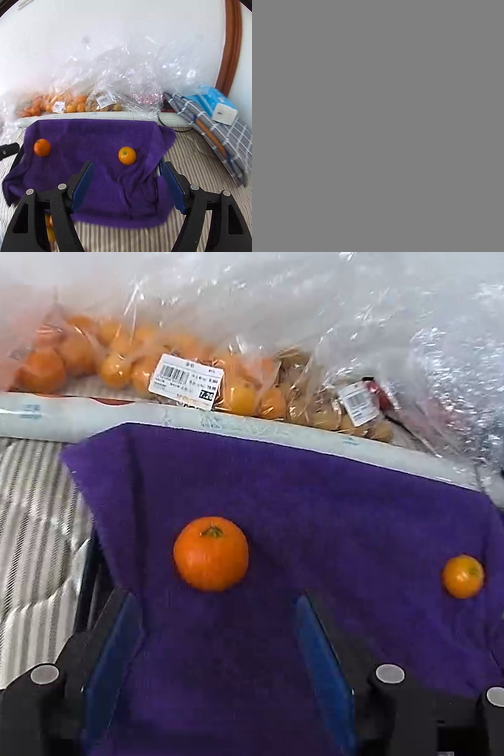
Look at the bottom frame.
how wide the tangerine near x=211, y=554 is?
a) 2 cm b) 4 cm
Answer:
b
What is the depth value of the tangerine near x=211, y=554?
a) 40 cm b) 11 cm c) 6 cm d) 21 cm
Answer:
d
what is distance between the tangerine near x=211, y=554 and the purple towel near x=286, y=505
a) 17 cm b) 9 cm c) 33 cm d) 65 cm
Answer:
b
